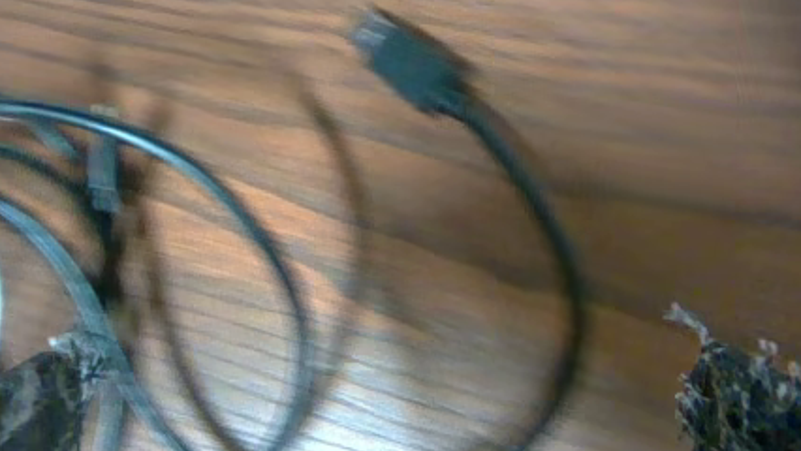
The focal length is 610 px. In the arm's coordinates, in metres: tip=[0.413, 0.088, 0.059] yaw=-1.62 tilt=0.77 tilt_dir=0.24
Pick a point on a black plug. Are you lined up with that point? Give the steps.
Black plug: at (414, 62)
Where the gripper would land if lowered straight down: (437, 405)
Offset right in the image: about -0.003 m
Offset up in the image: about 0.093 m
Image right, in the arm's axes = (cos(yaw), sin(yaw)) = (cos(-1.62), sin(-1.62)) = (-0.049, -0.999)
Image up, in the arm's axes = (-sin(yaw), cos(yaw)) = (0.999, -0.049)
Move = offset right * image right + offset up * image up = -0.003 * (-0.049, -0.999) + 0.093 * (0.999, -0.049) = (0.093, -0.002) m
New position = tip + move = (0.413, 0.088) + (0.093, -0.002) = (0.506, 0.086) m
Distance to move = sqrt(0.093^2 + (-0.002)^2) = 0.093 m
Lined up (within 0.02 m)? 0.093 >= 0.02, so no
